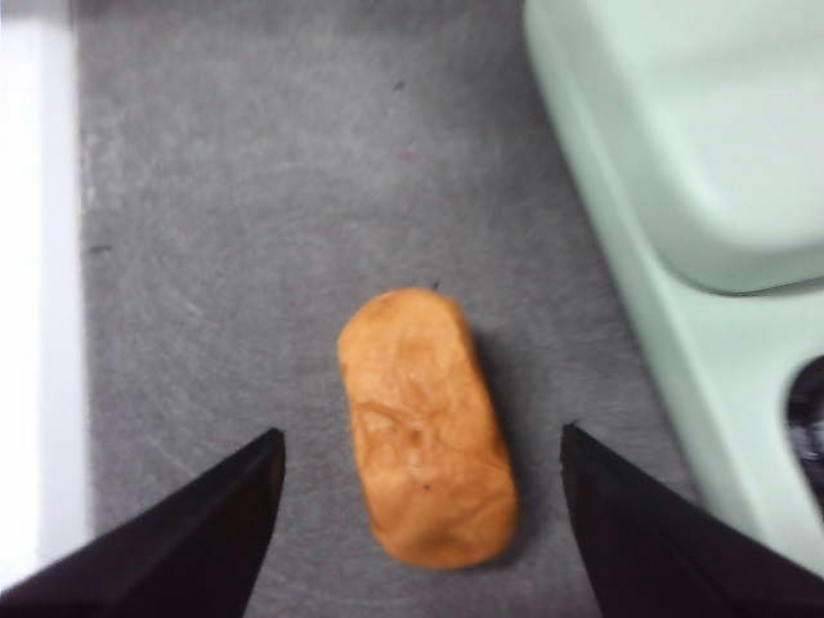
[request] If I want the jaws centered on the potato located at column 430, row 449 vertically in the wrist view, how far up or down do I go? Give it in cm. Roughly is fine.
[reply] A correction of 3 centimeters down.
